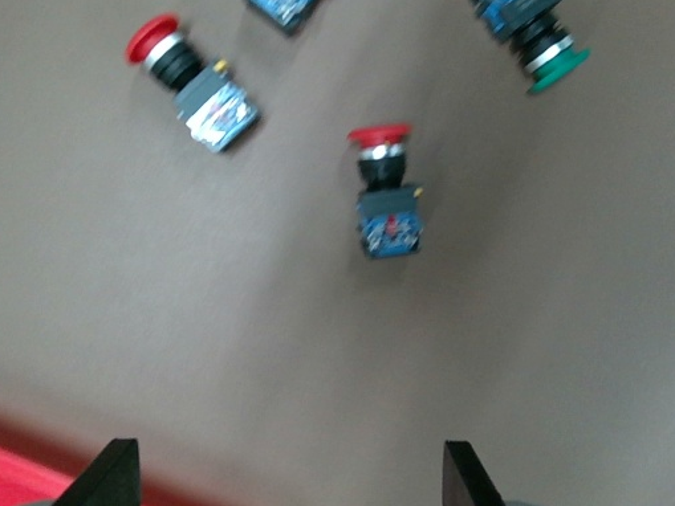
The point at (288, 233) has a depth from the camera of 332 millimeters.
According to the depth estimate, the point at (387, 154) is 303 millimeters from the camera.
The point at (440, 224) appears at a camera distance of 340 millimeters.
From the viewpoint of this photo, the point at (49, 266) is 321 millimeters away.
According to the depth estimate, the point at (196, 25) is 314 millimeters from the camera.
